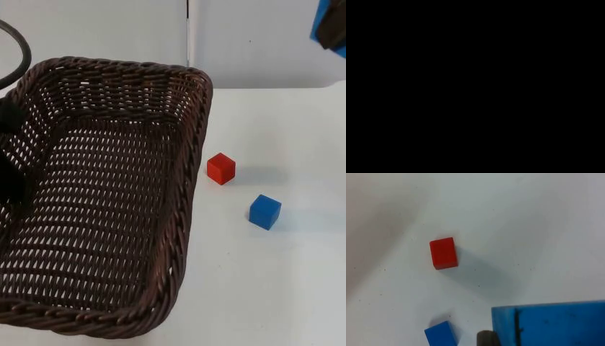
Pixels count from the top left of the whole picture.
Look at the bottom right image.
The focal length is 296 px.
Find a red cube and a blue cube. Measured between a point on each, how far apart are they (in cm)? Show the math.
Red cube: at (443, 252), depth ≈ 34.8 cm
Blue cube: at (440, 337), depth ≈ 32.8 cm
Difference across the image ≈ 9.6 cm
Depth difference = 34.8 - 32.8 = 2.0 cm
Distance = sqrt(difference across the image^2 + depth difference^2) = sqrt(9.6^2 + 2.0^2) = 9.8 cm
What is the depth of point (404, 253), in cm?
38.0
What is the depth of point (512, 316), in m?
0.089
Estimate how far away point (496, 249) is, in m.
0.375
